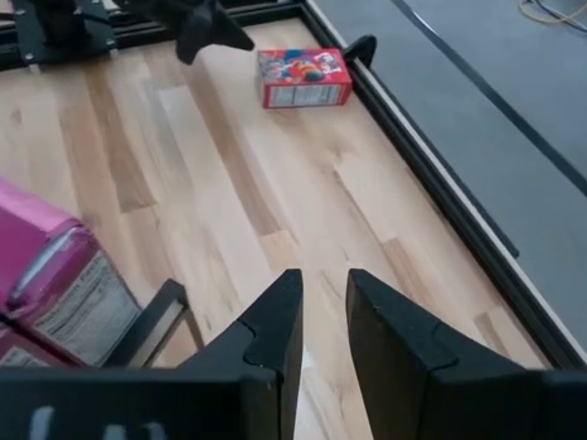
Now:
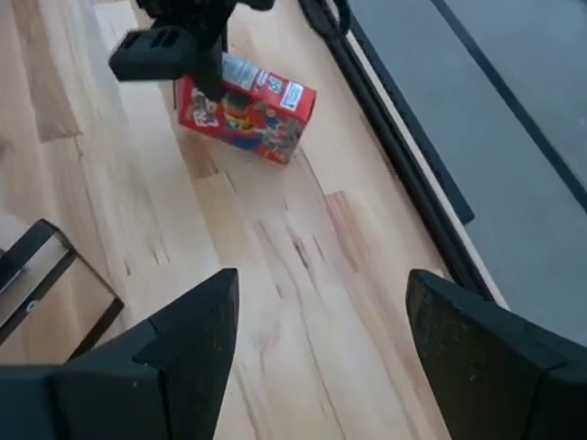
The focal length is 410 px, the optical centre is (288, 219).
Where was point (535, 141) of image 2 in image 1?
[565, 175]
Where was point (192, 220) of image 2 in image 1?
[261, 274]
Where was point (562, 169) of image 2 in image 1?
out of view
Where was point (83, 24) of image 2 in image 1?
[150, 108]
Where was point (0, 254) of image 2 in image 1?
[141, 311]
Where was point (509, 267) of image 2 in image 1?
[558, 305]
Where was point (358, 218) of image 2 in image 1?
[415, 263]
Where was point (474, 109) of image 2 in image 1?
[498, 148]
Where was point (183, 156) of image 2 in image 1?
[247, 217]
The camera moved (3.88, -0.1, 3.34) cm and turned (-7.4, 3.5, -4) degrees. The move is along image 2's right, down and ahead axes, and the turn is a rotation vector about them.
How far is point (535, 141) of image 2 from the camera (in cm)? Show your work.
Match in image 1: (565, 175)
Lens distortion: small
Without the rotation = (565, 175) rotated by (7.4, -3.5, 4) degrees = (539, 142)
Shift in x = 539 - 535 = 4 px, too small to triangulate
Depth by eye ≈ 178.1 cm
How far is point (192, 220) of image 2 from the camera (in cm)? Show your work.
Match in image 1: (261, 274)
Lens distortion: small
Without the rotation = (261, 274) rotated by (7.4, -3.5, 4) degrees = (234, 218)
Shift in x = 234 - 192 = 42 px
Pixels from centre = 234 - 288 = -54 px
Depth = (focal length × move right - pixels from centre × move ahead) / shift = (410 × 3.88 - (-54) × 3.34) / 42 = (1590.8 - (-180.36)) / 42 = 1771.16 / 42 = 42.2 cm
